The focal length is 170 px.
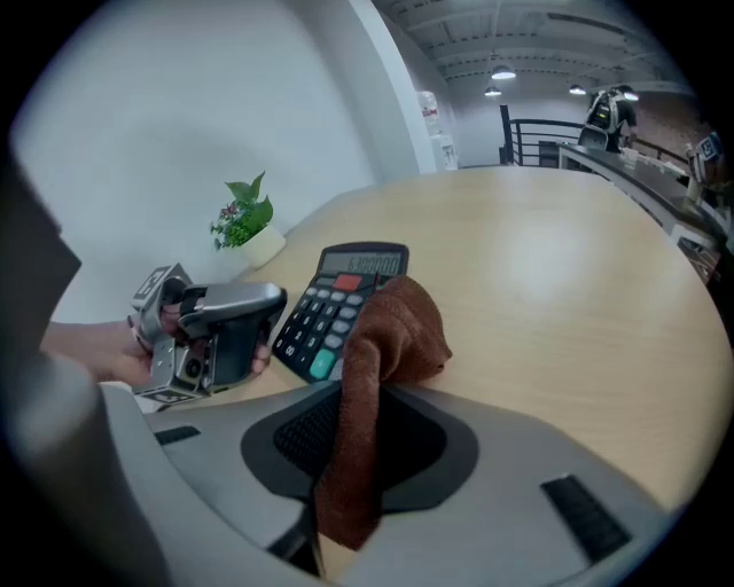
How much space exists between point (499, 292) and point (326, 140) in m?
0.949

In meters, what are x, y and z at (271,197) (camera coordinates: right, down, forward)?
(-0.338, -0.340, 0.530)

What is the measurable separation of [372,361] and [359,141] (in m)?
1.187

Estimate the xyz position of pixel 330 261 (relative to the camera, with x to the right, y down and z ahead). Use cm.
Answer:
(-4.1, -3.6, 20.2)

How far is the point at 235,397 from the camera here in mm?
158

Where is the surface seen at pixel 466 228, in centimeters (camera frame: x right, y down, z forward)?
(14.3, -9.1, 21.9)

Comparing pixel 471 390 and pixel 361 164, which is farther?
pixel 361 164

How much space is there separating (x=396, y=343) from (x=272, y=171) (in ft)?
2.354

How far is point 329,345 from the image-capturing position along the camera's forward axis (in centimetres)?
13.9

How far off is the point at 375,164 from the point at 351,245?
1.118 metres

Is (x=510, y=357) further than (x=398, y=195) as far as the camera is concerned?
No

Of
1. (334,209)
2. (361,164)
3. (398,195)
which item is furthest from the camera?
(361,164)

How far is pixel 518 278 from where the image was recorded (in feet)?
0.446

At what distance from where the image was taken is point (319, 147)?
0.639 metres

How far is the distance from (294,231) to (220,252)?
25.0 cm

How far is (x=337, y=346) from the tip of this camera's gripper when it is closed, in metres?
0.034

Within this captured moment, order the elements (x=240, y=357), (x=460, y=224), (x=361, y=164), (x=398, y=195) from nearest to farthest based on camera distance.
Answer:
(x=240, y=357) → (x=460, y=224) → (x=398, y=195) → (x=361, y=164)

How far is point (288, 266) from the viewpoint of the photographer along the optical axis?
1.156 feet

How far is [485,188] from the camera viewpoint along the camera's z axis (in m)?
0.294

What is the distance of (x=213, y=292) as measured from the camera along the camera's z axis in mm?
133

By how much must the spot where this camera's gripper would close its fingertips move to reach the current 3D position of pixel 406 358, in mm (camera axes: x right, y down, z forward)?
(34, -9, 3)

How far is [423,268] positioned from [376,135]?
3.795 feet

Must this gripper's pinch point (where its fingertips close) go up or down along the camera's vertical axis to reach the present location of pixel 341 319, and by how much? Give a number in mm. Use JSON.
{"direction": "up", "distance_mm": 29}

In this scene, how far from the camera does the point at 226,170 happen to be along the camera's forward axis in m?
0.385

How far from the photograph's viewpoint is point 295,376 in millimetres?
156

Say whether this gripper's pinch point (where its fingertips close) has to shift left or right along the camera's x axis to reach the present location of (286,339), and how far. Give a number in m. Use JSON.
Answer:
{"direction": "left", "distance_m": 0.075}
